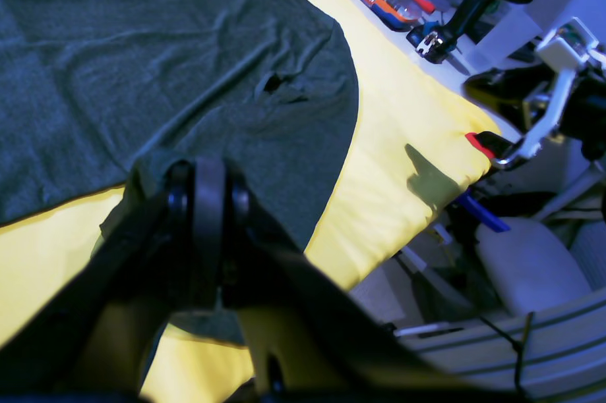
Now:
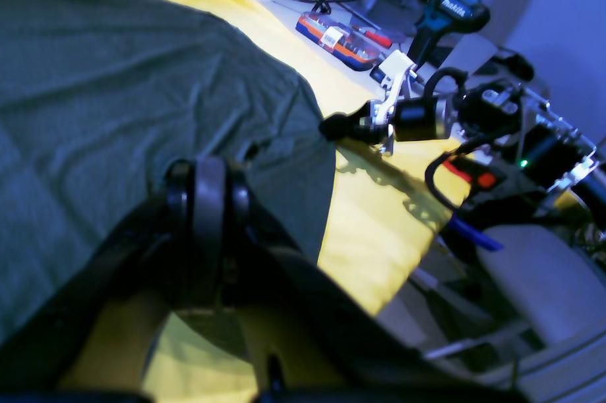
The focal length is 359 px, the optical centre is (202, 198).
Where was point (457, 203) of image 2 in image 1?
[474, 178]
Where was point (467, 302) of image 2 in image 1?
[452, 290]
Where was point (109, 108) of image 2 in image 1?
[127, 14]
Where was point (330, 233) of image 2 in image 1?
[343, 178]
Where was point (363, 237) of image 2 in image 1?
[374, 191]
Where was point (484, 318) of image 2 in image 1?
[465, 306]
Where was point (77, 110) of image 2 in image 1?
[92, 9]
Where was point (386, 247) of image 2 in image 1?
[396, 202]
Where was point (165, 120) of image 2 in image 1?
[185, 37]
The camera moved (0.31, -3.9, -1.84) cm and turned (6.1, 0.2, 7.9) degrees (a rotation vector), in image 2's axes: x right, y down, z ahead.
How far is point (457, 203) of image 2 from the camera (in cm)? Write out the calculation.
In image 1: (474, 178)
Lens distortion: small
With the camera's turn undone = (474, 178) rotated by (-6.1, -0.2, -7.9) degrees = (468, 179)
Parallax in y = 179 − 203 = -24 px
Pixels from centre = 179 − 198 = -19 px
Depth = (focal length × move down − pixels from centre × move ahead) ÷ parallax = (359 × (-3.9) − (-19) × (-1.84)) ÷ (-24) = (-1400.1 − 34.96) ÷ (-24) = -1435.06 ÷ (-24) = 59.8 cm
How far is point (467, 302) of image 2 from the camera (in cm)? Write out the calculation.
In image 1: (452, 290)
Lens distortion: small
With the camera's turn undone = (452, 290) rotated by (-6.1, -0.2, -7.9) degrees = (470, 295)
Parallax in y = 295 − 302 = -7 px, too small to triangulate
Depth ≈ 154.8 cm
